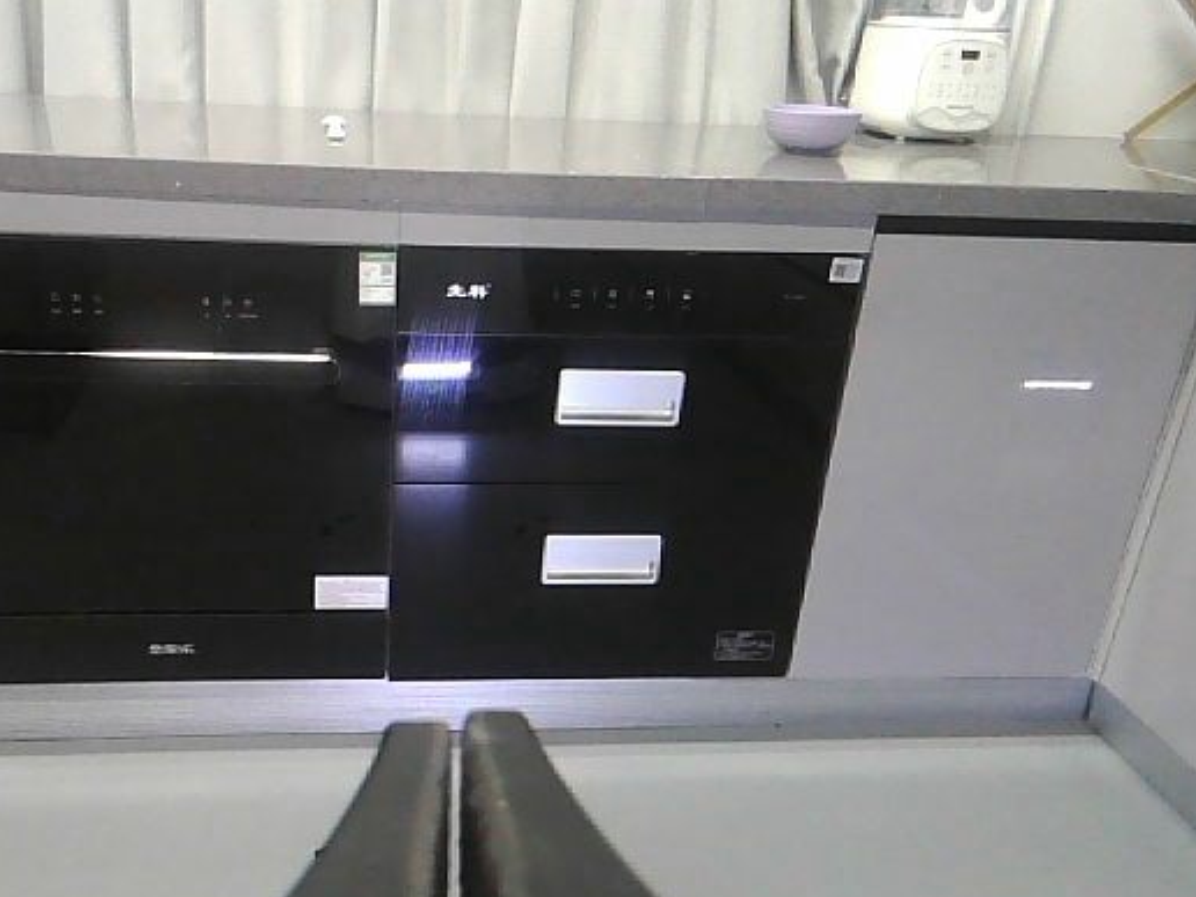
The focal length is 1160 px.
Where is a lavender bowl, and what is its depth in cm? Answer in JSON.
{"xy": [814, 126], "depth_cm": 156.5}
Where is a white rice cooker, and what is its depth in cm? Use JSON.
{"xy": [935, 66], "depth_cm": 175.2}
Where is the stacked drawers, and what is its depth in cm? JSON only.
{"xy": [613, 483], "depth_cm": 155.1}
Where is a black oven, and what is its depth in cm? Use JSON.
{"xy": [151, 460], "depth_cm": 146.9}
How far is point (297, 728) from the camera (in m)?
1.677
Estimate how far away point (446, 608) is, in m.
1.612
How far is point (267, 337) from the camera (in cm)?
142.2
